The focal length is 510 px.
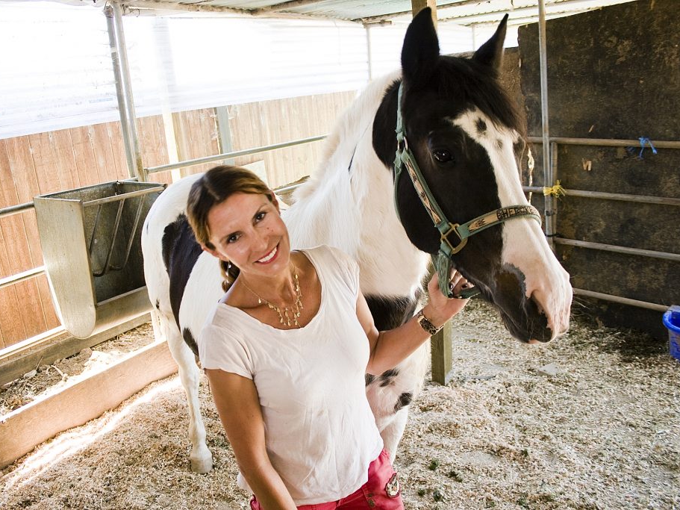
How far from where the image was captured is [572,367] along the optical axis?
313 cm

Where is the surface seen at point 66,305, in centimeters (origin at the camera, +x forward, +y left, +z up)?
(267, 146, -27)

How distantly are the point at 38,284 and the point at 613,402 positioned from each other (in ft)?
12.9

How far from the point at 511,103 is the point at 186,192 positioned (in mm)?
1633

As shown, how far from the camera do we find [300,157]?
5883 millimetres

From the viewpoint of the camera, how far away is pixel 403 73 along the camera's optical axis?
1160 millimetres

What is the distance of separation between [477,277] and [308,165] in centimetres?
512

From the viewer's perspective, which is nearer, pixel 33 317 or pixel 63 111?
pixel 63 111

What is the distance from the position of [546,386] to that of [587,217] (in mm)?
1366

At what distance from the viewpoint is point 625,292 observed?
11.8 feet

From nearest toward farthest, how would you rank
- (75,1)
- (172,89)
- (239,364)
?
(239,364)
(75,1)
(172,89)

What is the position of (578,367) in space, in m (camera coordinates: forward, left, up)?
(3.13, -1.44, -0.68)

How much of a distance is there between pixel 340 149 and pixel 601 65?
105 inches

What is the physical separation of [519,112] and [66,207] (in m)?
2.09

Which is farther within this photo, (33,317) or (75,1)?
(33,317)

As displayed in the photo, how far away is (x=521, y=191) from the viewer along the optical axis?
3.51 ft

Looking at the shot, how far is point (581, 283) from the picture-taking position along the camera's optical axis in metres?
3.82

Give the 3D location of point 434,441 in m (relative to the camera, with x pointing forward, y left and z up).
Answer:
(2.51, -0.46, -0.91)

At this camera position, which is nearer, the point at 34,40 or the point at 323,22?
the point at 34,40

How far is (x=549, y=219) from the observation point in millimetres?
3753

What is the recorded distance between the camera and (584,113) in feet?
11.5

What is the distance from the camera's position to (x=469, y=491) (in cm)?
216

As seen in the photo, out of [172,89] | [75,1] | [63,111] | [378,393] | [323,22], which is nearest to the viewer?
[378,393]
